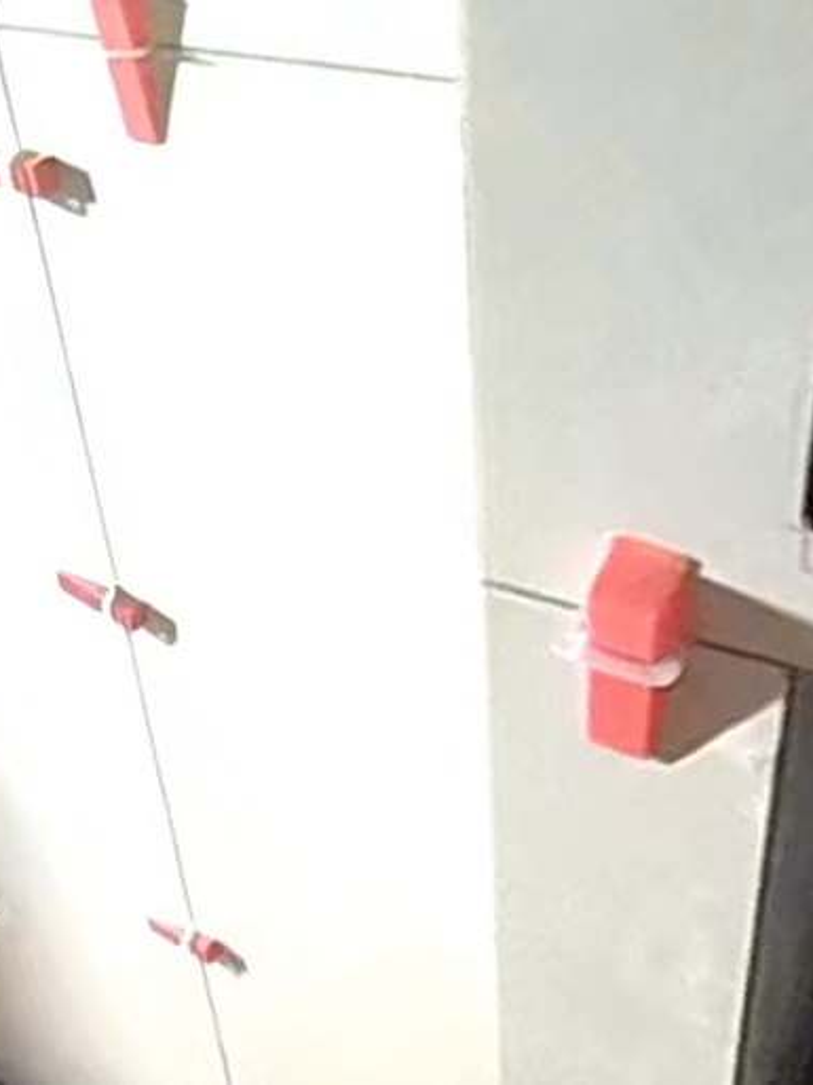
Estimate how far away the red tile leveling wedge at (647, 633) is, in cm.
37.1
